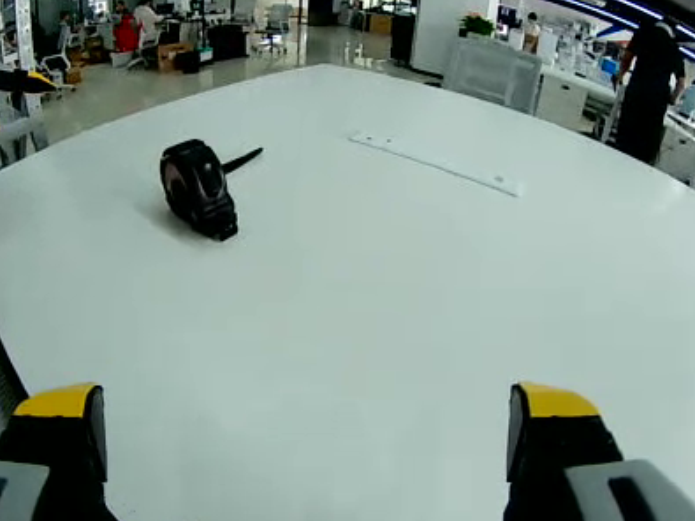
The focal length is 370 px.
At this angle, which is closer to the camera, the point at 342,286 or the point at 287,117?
the point at 342,286

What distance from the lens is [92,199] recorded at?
394 millimetres

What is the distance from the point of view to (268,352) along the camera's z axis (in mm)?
270

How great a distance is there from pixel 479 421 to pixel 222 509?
0.180m

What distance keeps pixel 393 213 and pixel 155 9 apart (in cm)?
540.4

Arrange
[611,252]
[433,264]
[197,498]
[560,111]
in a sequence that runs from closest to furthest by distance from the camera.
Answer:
1. [197,498]
2. [433,264]
3. [611,252]
4. [560,111]

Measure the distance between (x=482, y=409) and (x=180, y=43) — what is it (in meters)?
5.071

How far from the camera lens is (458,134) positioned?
703 millimetres

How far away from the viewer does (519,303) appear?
341 millimetres

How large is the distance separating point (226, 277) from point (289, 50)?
5242 millimetres

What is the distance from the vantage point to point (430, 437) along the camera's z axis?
0.755 ft

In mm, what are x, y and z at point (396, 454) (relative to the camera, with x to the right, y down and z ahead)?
(34, 127, 218)

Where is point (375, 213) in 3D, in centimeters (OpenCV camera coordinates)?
(3.3, -5.4, 43.6)

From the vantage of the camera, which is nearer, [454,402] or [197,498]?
[197,498]

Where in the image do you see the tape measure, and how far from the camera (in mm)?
(197, 187), 338 mm

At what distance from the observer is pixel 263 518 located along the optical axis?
174mm

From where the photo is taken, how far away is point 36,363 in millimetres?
212

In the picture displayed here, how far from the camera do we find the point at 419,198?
481 millimetres
